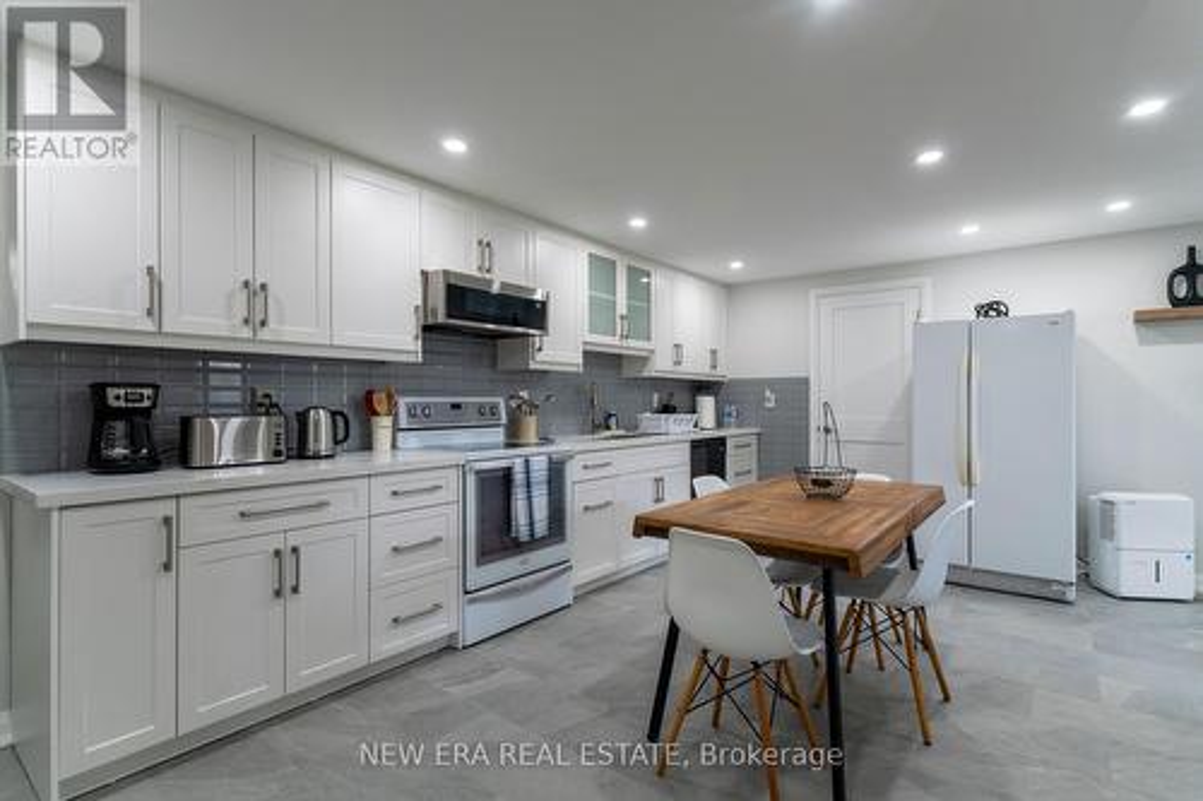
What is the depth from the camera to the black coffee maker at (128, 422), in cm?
207.0
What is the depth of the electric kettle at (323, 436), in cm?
263.3
